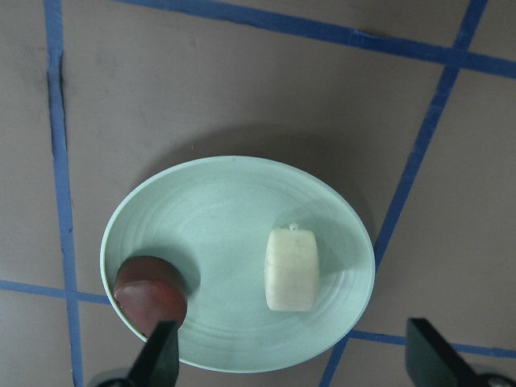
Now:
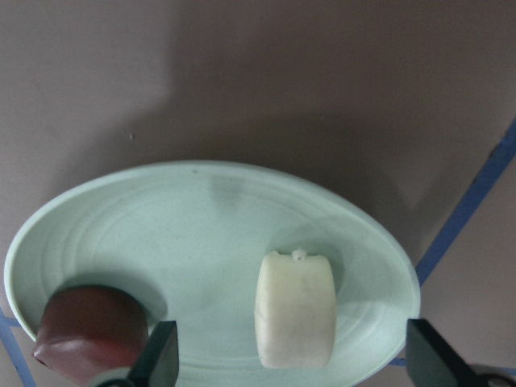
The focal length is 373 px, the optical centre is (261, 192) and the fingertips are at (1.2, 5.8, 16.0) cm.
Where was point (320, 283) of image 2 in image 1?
[307, 242]
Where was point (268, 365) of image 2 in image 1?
[273, 304]
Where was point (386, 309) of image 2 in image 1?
[355, 273]
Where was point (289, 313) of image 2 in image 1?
[288, 259]
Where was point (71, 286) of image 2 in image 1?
[136, 256]
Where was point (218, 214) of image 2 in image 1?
[242, 200]
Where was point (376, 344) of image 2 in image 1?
[351, 304]
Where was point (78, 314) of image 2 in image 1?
[144, 270]
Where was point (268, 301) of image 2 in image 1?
[274, 252]
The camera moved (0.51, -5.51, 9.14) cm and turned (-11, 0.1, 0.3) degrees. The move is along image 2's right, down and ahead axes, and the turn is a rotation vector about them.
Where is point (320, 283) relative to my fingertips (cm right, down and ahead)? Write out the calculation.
In image 1: (307, 242)
Lens distortion: small
Without the rotation = (307, 242) rotated by (11, -0.1, -0.3) degrees = (306, 170)
Parallax in y = 170 − 283 = -113 px
Pixels from centre = 170 − 192 = -22 px
Depth = (focal length × move down − pixels from centre × move ahead) / parallax = (373 × (-5.51) − (-22) × 9.14) / (-113) = (-2055.23 − (-201.08)) / (-113) = -1854.15 / (-113) = 16.4 cm
Right of the camera = (x − centre x) × depth / focal length = (320 − 261) × 16.4 / 373 = 2.6 cm
Down from the camera = (y − centre y) × depth / focal length = (283 − 192) × 16.4 / 373 = 4.0 cm
Offset = (right, down, depth) − fingertips = (2.6, 4.0, 16.4) − (1.2, 5.8, 16.0) = (1.4, -1.8, 0.4) cm
Between the fingers? maybe
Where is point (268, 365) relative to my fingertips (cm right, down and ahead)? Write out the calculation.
In image 1: (273, 304)
Lens distortion: small
Without the rotation = (273, 304) rotated by (11, -0.1, -0.3) degrees = (272, 229)
Parallax in y = 229 − 365 = -136 px
Pixels from centre = 229 − 192 = 37 px
Depth = (focal length × move down − pixels from centre × move ahead) / parallax = (373 × (-5.51) − 37 × 9.14) / (-136) = (-2055.23 − 338.18) / (-136) = -2393.41 / (-136) = 17.6 cm
Right of the camera = (x − centre x) × depth / focal length = (268 − 261) × 17.6 / 373 = 0.3 cm
Down from the camera = (y − centre y) × depth / focal length = (365 − 192) × 17.6 / 373 = 8.2 cm
Offset = (right, down, depth) − fingertips = (0.3, 8.2, 17.6) − (1.2, 5.8, 16.0) = (-0.9, 2.4, 1.6) cm
Between the fingers? no
